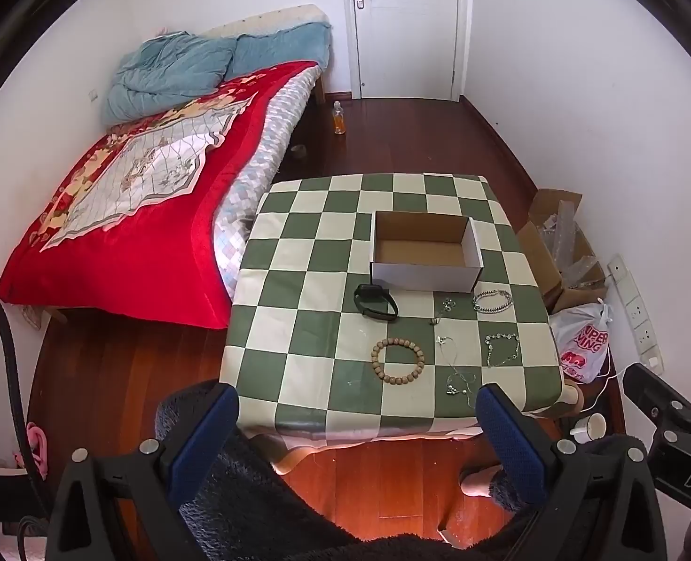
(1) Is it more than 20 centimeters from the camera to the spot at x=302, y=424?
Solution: yes
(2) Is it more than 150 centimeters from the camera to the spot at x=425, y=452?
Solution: no
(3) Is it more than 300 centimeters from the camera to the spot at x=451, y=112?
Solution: no
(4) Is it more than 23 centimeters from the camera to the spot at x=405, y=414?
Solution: yes
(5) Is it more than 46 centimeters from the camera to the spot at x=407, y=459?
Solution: yes
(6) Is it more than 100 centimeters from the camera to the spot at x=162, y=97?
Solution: yes
